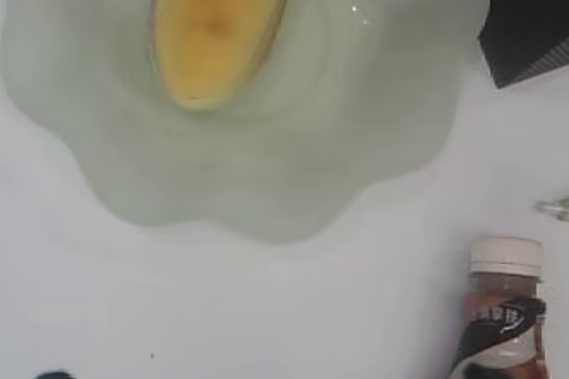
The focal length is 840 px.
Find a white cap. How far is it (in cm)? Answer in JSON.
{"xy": [496, 254], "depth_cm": 38.4}
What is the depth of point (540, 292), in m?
0.422
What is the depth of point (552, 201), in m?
0.427
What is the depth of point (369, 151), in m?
0.388
